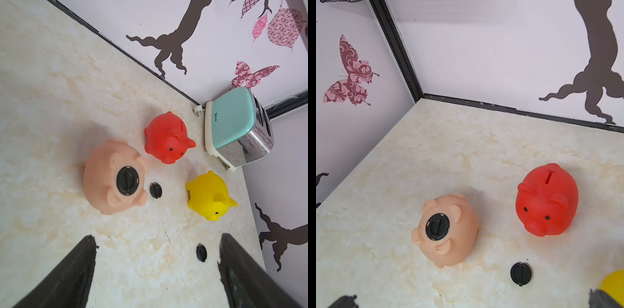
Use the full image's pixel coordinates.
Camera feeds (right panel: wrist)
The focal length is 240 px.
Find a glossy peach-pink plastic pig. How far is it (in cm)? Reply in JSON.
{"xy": [461, 232], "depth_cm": 40.3}
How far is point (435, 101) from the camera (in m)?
0.87
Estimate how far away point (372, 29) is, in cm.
69.8
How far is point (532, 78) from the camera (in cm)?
63.1
